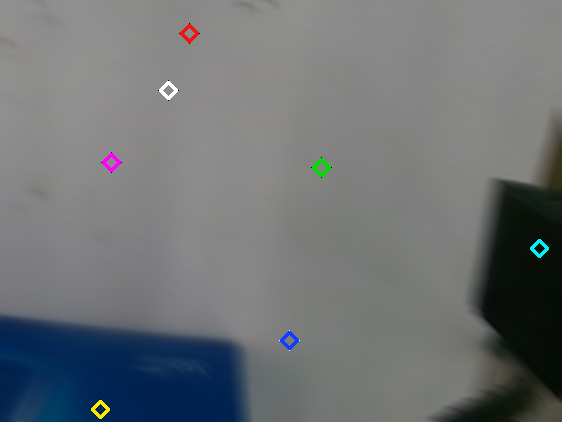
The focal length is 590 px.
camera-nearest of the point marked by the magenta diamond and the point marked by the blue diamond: the point marked by the magenta diamond
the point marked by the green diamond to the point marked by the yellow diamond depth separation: 0.049 m
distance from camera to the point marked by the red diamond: 0.278 m
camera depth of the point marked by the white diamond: 0.286 m
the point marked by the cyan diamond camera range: 0.091 m
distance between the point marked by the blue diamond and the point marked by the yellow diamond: 0.117 m
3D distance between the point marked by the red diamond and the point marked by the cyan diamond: 0.224 m
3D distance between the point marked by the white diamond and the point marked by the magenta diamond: 0.048 m
